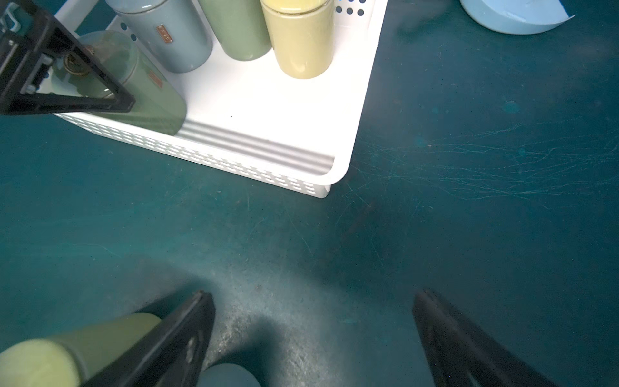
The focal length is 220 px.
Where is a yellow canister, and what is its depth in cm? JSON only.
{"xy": [299, 20], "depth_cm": 21.9}
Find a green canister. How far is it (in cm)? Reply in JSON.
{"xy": [157, 113], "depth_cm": 24.2}
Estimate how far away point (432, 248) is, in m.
0.221
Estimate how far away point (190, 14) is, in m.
0.265
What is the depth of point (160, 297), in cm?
21.9
